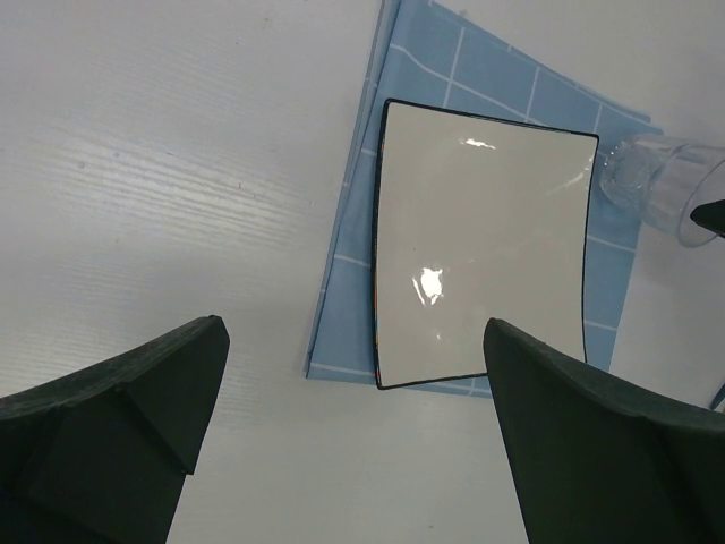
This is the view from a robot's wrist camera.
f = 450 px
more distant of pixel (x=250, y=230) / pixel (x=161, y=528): pixel (x=250, y=230)
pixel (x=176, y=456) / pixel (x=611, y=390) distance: 10.3 centimeters
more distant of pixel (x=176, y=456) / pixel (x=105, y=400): pixel (x=176, y=456)
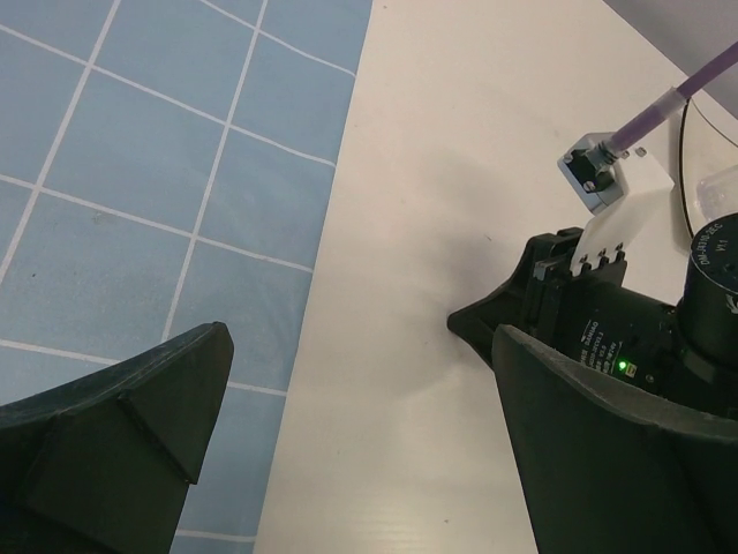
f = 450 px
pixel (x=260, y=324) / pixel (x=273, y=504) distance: 10.8 centimeters
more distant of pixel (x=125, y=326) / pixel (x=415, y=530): pixel (x=415, y=530)
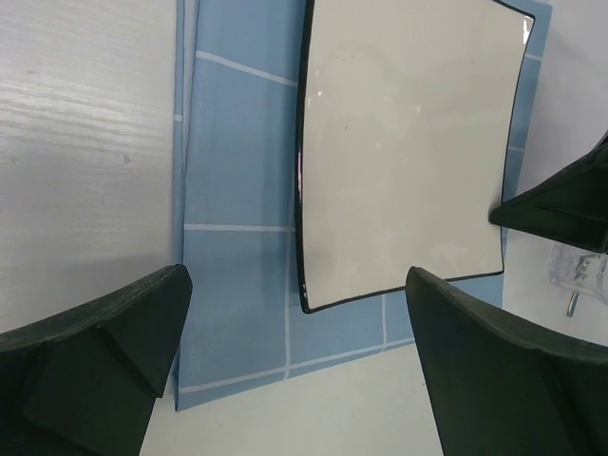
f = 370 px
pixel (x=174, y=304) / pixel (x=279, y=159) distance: 10.4 centimeters
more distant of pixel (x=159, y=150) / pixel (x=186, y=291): pixel (x=159, y=150)
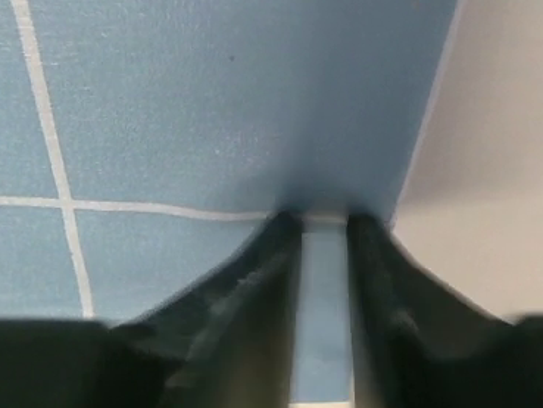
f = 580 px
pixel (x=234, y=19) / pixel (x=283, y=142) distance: 3.3 centimeters
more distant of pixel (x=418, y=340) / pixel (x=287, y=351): pixel (x=287, y=351)
